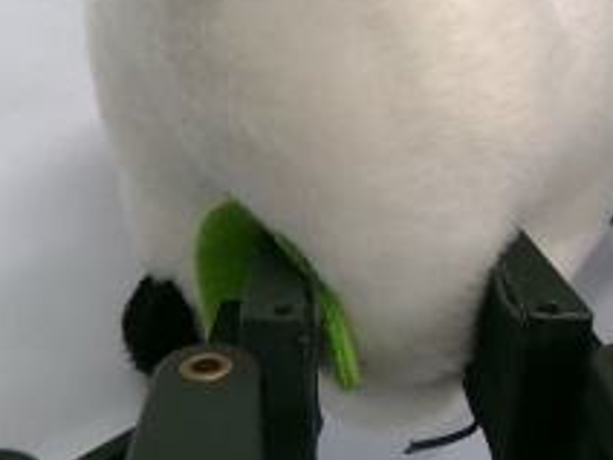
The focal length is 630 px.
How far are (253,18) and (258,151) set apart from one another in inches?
0.82

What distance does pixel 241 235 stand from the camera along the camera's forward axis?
99 mm

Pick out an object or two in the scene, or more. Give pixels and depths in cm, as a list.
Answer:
- green felt leaf (226, 258): 10.0 cm

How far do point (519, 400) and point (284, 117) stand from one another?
4.9cm

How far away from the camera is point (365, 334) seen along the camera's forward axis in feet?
0.288

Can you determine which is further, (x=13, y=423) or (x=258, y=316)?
(x=13, y=423)

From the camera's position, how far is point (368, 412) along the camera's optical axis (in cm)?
9.8

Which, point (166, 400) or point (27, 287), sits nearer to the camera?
point (166, 400)

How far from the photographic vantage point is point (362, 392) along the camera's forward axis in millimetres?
95

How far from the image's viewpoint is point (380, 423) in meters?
0.099

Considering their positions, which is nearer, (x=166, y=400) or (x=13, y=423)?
(x=166, y=400)

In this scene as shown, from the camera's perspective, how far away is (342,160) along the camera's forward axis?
88 mm

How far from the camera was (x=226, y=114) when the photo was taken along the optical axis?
80mm

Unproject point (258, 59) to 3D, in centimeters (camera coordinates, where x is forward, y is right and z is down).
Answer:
(8.9, -0.7, -2.4)

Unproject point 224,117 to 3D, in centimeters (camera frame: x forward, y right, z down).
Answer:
(8.1, -1.0, -1.4)

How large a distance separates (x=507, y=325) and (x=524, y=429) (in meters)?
0.013

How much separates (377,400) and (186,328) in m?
0.053

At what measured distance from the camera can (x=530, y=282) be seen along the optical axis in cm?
7.9
